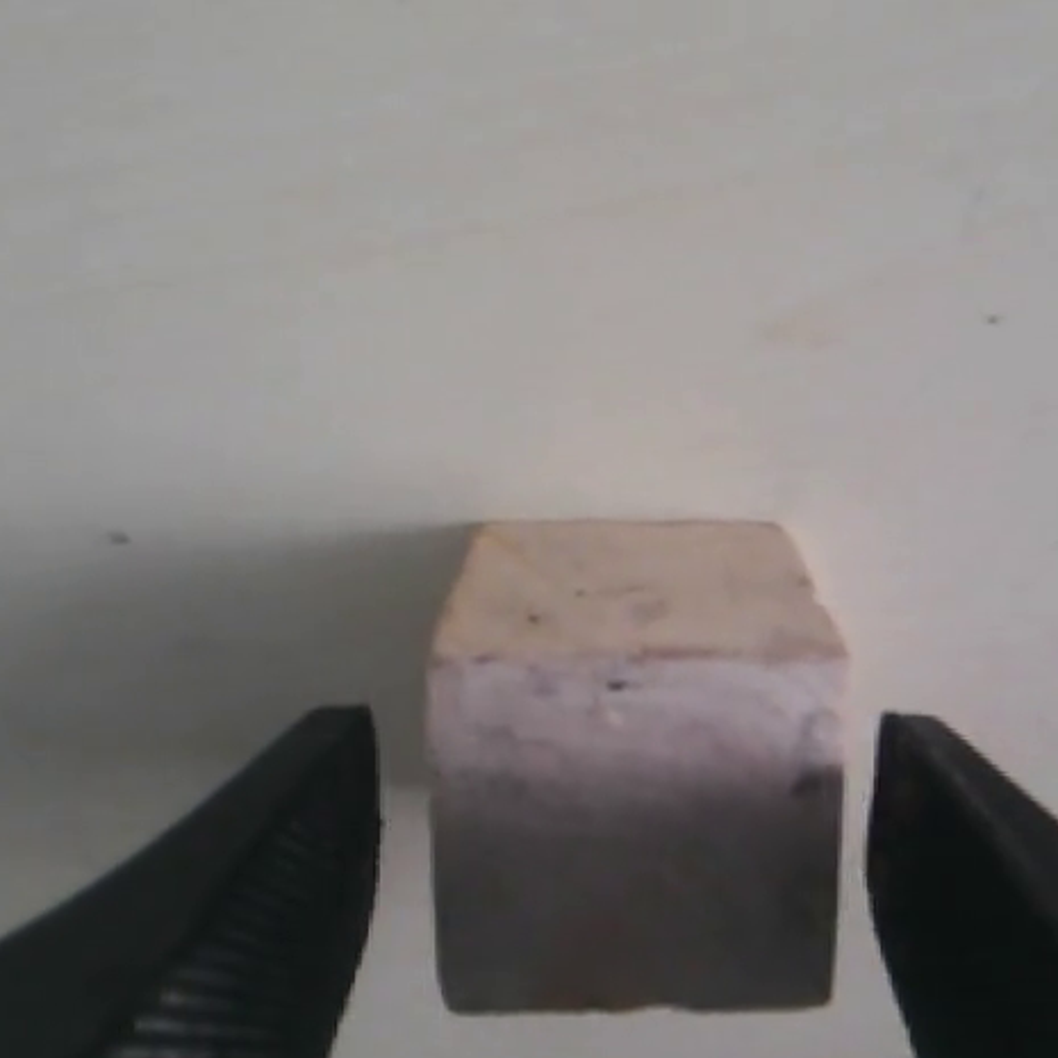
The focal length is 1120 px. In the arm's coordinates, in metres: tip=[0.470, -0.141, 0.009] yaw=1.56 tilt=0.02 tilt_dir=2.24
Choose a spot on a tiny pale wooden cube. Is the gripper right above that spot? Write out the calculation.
Tiny pale wooden cube: pixel (642, 763)
Where the gripper would land: (639, 793)
Error right in the picture ≈ 0.000 m
Error up in the picture ≈ 0.012 m
Picture right, in the arm's axes = (cos(yaw), sin(yaw)) = (cos(1.56), sin(1.56)) = (0.011, 1.000)
Picture up, in the arm's axes = (-sin(yaw), cos(yaw)) = (-1.000, 0.011)
Move = error right × picture right + error up × picture up = 0.000 × (0.011, 1.000) + 0.012 × (-1.000, 0.011) = (-0.012, 0.000) m
New position = tip + move = (0.470, -0.141) + (-0.012, 0.000) = (0.458, -0.141) m
Distance to move = √((-0.012)² + 0.000²) = 0.012 m
Lined up (within 0.02 m)? 0.012 < 0.02, so yes
